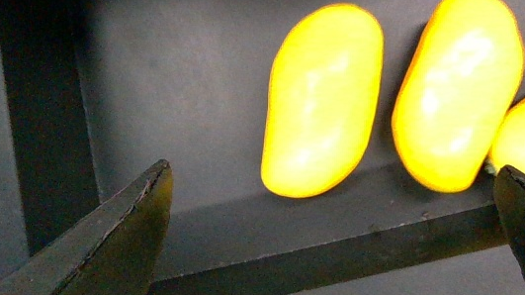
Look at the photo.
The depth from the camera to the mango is 18 centimetres.
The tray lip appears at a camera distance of 20 centimetres.
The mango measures 5 centimetres across.
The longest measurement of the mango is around 9 centimetres.
